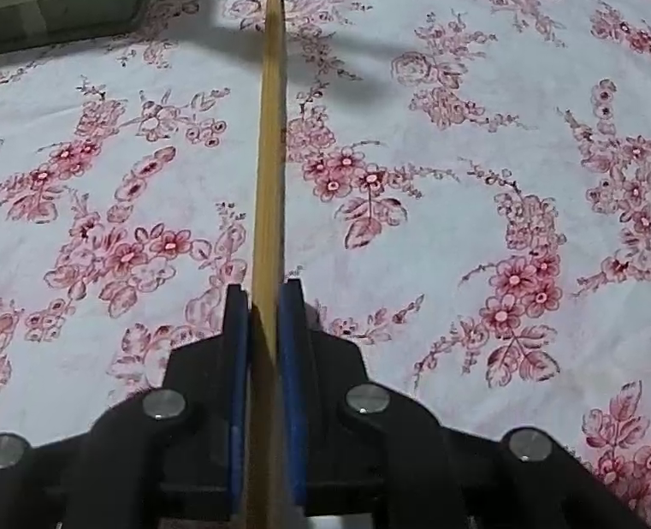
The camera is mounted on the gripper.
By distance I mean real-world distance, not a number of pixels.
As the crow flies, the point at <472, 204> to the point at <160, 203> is 4 inches.
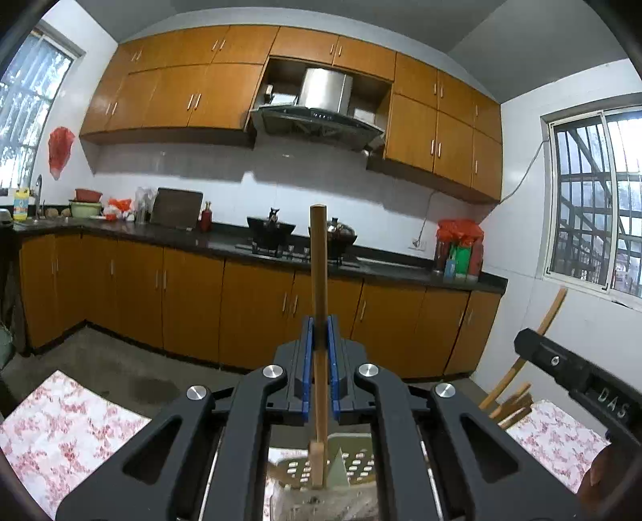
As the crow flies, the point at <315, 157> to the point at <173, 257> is 49 inches.
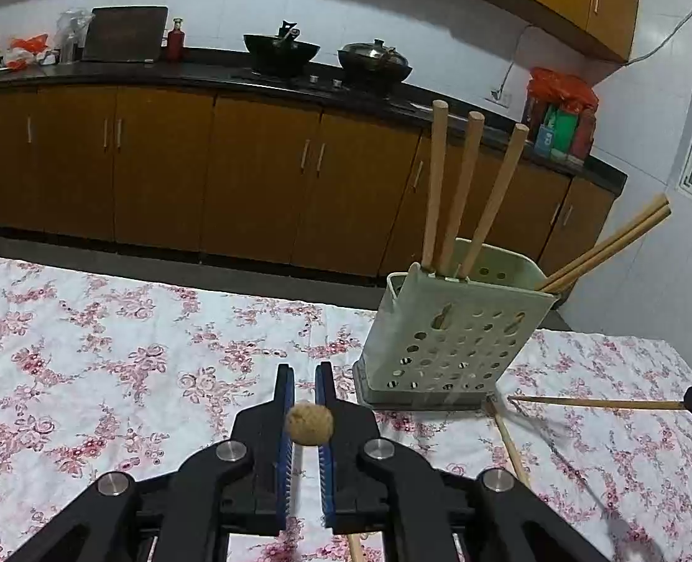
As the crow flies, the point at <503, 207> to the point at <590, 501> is 58 inches.
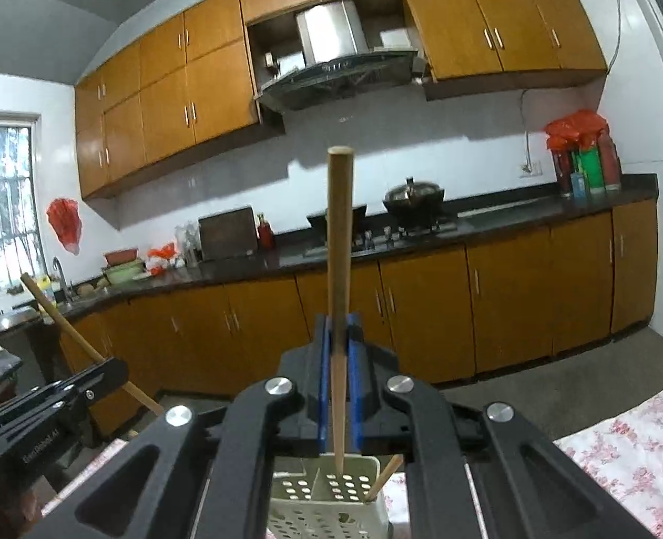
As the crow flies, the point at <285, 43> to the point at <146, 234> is 69 inches.
